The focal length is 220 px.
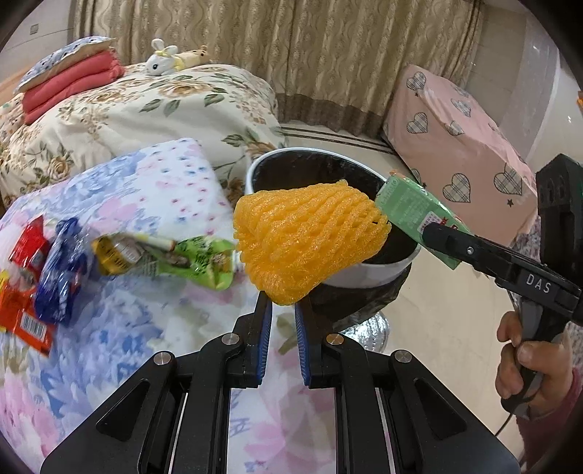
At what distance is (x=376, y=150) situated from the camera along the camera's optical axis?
5.383 feet

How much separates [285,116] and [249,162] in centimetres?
127.0

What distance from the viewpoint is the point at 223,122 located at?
0.562 metres

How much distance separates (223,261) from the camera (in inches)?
6.98

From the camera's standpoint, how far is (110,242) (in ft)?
0.431

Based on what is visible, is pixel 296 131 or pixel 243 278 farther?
pixel 296 131

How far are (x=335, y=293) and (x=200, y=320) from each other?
4.35 inches

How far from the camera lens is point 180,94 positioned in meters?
0.515

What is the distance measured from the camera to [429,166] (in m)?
1.212

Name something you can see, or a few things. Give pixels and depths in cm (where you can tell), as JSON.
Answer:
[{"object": "orange foam net", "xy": [306, 244]}, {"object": "bin", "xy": [368, 281], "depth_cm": 17.1}]

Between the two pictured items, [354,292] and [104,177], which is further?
[104,177]

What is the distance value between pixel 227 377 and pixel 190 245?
12.0 cm

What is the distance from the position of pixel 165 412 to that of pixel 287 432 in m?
0.109

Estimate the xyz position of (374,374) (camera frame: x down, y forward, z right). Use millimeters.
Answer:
(45, 61, 31)

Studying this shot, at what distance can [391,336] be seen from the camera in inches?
25.77

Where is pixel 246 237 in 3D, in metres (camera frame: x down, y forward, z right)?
(-0.001, 0.103, -0.016)

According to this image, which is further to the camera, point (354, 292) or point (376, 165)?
point (376, 165)

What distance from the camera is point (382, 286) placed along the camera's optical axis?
0.184 metres
